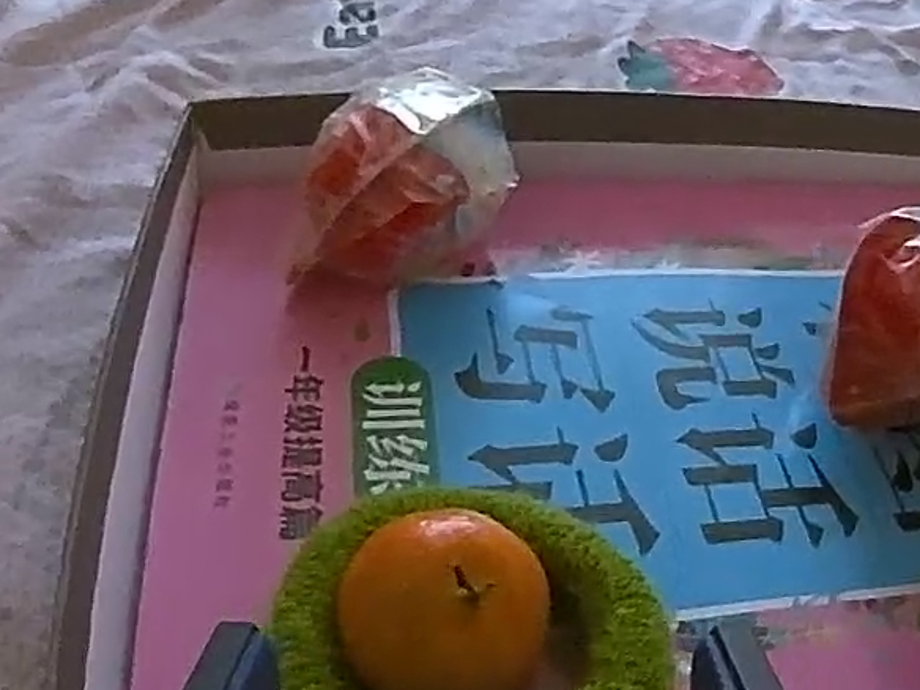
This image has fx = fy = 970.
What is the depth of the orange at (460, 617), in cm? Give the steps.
Physical size ≈ 3.7 cm
Opposite edges: (336, 609), (548, 623)
Apparent size = sqrt((548 - 336)^2 + (623 - 609)^2) = 212 px
Distance = focal length * physical size / apparent size = 970 * 3.7 / 212 = 16.9 cm
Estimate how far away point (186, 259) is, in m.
0.264
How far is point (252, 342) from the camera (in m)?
0.249
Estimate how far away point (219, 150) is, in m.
0.289
